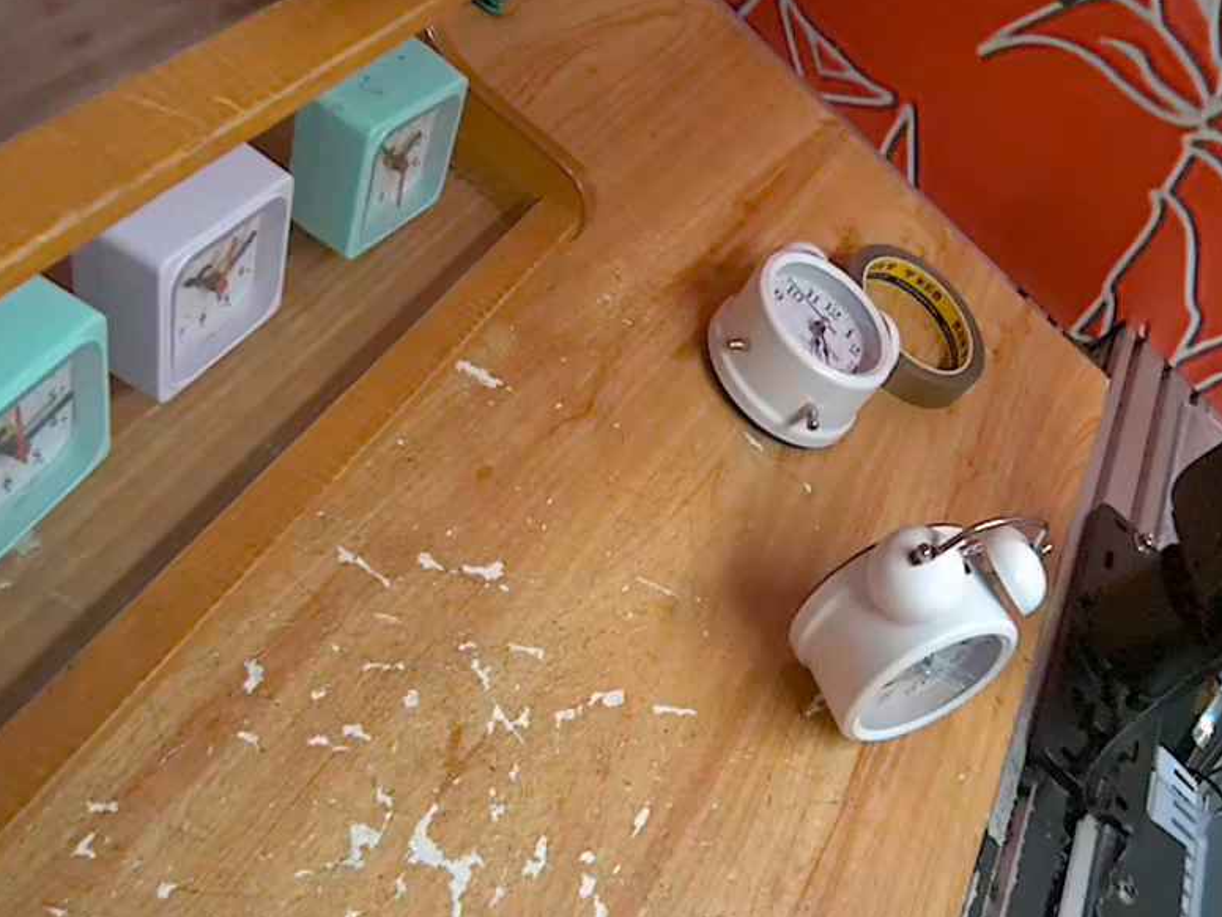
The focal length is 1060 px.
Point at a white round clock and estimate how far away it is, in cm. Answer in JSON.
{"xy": [805, 344], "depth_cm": 51.3}
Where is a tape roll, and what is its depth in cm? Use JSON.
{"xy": [931, 377], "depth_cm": 59.7}
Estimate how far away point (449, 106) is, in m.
0.41
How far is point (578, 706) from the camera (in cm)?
39.4
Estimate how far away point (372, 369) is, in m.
0.39
